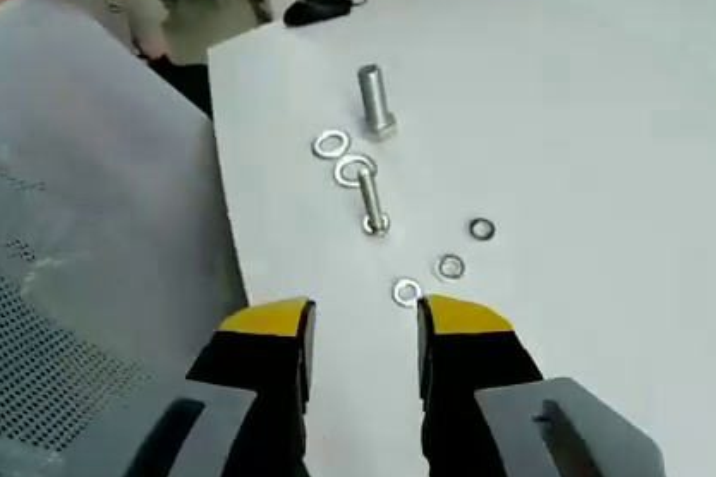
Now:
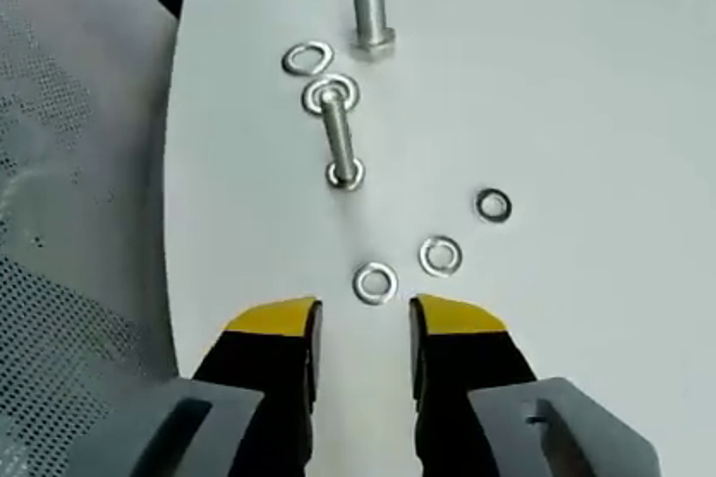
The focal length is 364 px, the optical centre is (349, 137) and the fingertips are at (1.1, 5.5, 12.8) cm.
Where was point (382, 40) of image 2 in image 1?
[386, 124]
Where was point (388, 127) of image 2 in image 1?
[402, 189]
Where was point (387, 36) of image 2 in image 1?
[389, 121]
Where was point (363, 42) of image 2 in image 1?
[372, 126]
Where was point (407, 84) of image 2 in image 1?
[412, 154]
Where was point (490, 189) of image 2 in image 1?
[478, 218]
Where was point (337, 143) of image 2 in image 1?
[370, 202]
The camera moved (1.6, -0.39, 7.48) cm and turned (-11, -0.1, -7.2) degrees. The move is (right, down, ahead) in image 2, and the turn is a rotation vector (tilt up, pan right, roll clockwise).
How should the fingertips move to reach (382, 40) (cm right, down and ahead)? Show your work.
Same point in image 1: (386, 124)
Lens distortion: too large to triangulate
Estimated depth ≈ 22.9 cm
Right of the camera ≈ 2.1 cm
Down from the camera ≈ -6.3 cm
Offset = (right, down, depth) - fingertips = (2.1, -6.3, 22.9) - (1.1, 5.5, 12.8) = (1.0, -11.8, 10.1) cm
Between the fingers? no
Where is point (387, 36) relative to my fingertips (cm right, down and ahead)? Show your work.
Same point in image 1: (389, 121)
Lens distortion: too large to triangulate
Estimated depth ≈ 23.0 cm
Right of the camera ≈ 2.4 cm
Down from the camera ≈ -6.6 cm
Offset = (right, down, depth) - fingertips = (2.4, -6.6, 23.0) - (1.1, 5.5, 12.8) = (1.3, -12.1, 10.2) cm
Between the fingers? no
